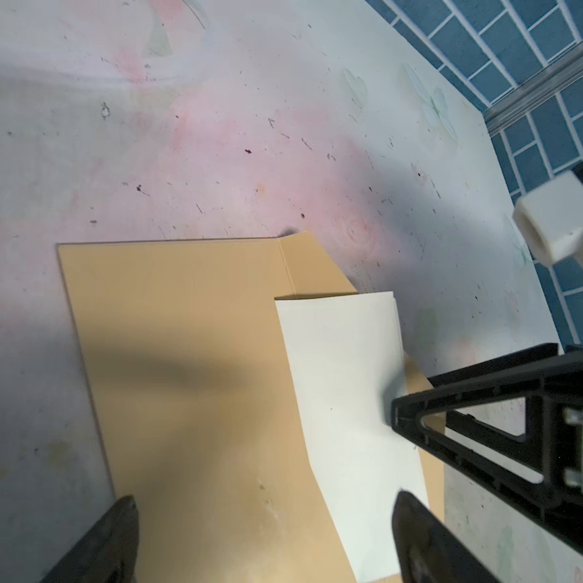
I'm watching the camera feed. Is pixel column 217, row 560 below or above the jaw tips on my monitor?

below

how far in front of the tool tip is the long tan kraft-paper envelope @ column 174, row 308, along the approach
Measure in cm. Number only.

6.7

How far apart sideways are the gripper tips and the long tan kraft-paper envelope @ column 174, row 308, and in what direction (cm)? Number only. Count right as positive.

-3.7

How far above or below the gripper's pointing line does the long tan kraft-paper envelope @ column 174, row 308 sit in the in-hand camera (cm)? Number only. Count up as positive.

+2.8

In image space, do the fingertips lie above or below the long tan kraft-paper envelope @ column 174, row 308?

below

